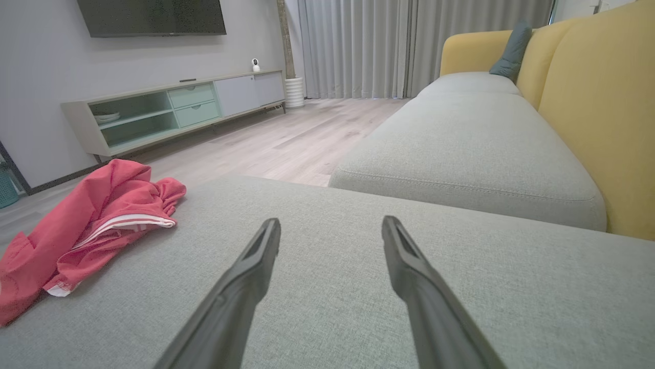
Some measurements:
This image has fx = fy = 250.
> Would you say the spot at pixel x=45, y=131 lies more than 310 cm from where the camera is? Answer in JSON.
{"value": false}
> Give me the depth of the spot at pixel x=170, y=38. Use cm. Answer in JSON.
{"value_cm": 217.1}
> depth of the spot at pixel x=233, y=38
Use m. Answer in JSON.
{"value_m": 2.724}
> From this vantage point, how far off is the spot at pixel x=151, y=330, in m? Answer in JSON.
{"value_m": 0.225}
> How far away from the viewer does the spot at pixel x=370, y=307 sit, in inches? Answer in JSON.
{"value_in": 8.6}
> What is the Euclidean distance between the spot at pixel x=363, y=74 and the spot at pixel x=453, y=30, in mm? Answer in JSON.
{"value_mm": 1200}
